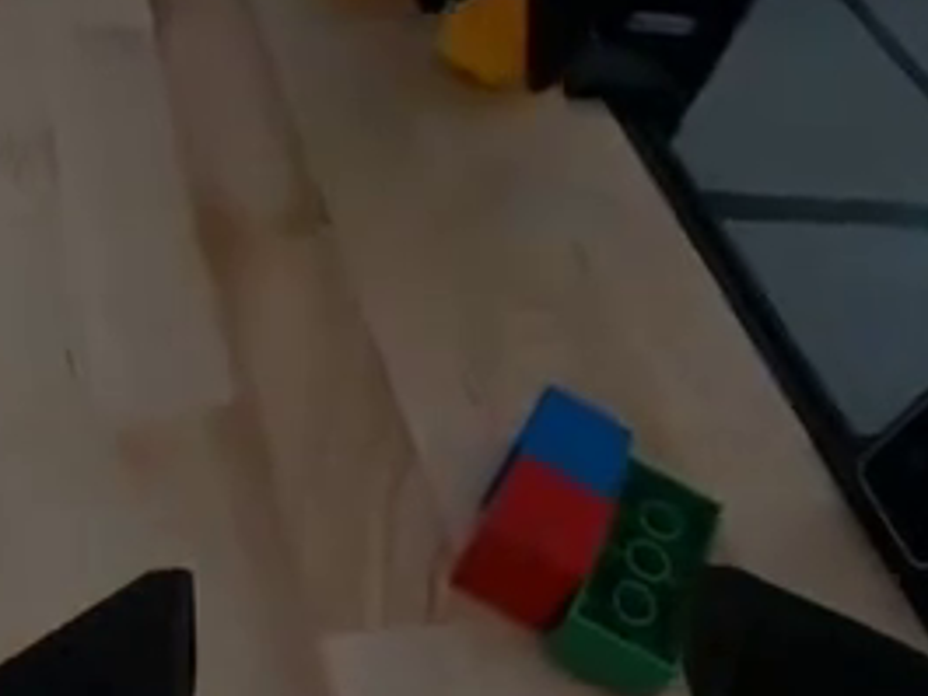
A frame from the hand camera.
(1) If you rotated this photo by 180 degrees, would the small yellow block at [485, 29] be the higher of the two, compared with the red block at [537, 540]?
Solution: no
(2) If this photo were turned upside down, which would then appear higher in it: the small yellow block at [485, 29] or the red block at [537, 540]?
Solution: the red block
(3) Suppose both were swapped for identical balls at the same spots. Which ball would appear tinier, the small yellow block at [485, 29] or the red block at [537, 540]?
Solution: the small yellow block
